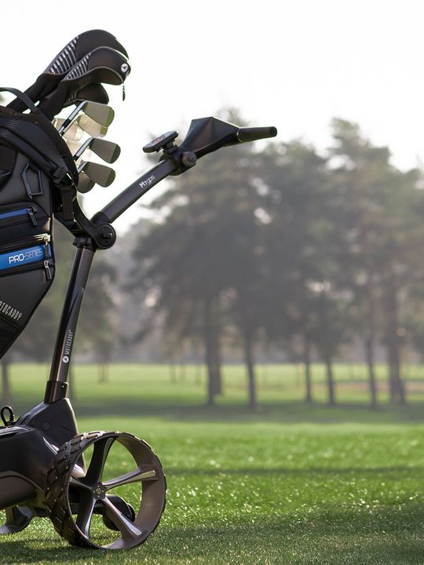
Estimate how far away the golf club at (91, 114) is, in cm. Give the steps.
Edges: (64, 119), (111, 123)
Actual size ≈ 26.6 cm
Size in pixels = √((111 − 64)² + (123 − 119)²) = 47 px
Focal length ≈ 1020 px
Distance from the camera = focal length × actual size ÷ size in pixels = 1020 × 26.6 ÷ 47 = 577.3 cm
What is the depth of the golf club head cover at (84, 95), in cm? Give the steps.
Edges: (65, 102), (109, 100)
Actual size ≈ 25.3 cm
Size in pixels = √((109 − 65)² + (102 − 100)²) = 44 px
Distance from the camera = focal length × actual size ÷ size in pixels = 1020 × 25.3 ÷ 44 = 586.5 cm
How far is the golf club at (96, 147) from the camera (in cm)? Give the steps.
Edges: (78, 149), (119, 155)
Actual size ≈ 24.0 cm
Size in pixels = √((119 − 78)² + (155 − 149)²) = 41 px
Distance from the camera = focal length × actual size ÷ size in pixels = 1020 × 24.0 ÷ 41 = 597.1 cm
